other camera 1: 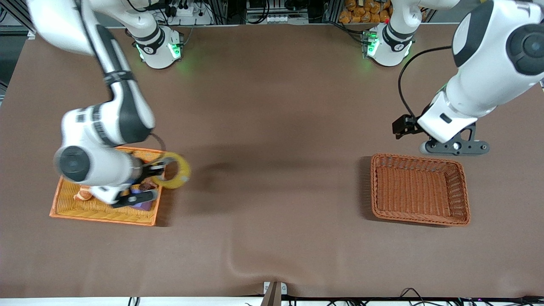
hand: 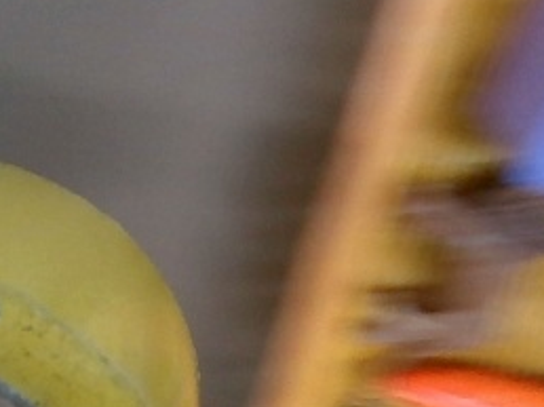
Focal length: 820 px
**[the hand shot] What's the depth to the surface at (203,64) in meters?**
About 0.313 meters.

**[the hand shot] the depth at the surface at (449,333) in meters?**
It's about 0.338 meters away.

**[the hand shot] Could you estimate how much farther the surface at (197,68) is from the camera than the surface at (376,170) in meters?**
That's about 0.043 meters.

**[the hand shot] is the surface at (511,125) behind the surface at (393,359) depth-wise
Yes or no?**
no

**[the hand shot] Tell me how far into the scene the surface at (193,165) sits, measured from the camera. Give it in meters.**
0.327 meters or so.

